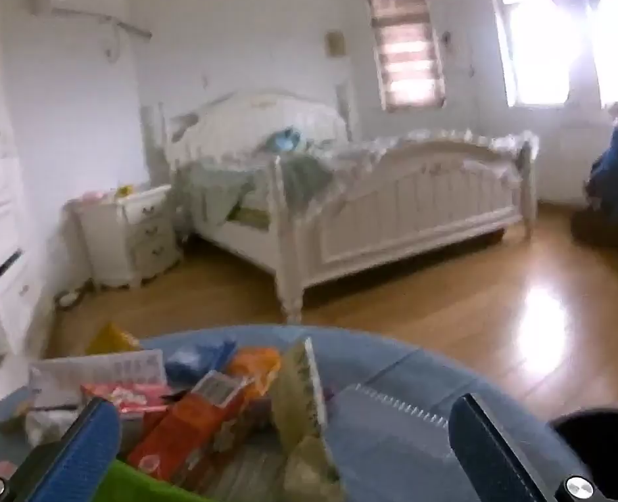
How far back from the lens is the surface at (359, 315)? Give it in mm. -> Its depth is about 1612 mm.
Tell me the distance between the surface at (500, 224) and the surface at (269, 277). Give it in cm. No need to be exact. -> My estimate is 141 cm.
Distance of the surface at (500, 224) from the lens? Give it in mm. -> About 2272 mm.
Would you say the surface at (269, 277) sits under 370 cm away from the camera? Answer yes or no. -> yes
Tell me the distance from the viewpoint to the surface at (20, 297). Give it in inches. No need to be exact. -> 50 in or so.
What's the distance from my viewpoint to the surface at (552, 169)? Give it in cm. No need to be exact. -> 307 cm, roughly.
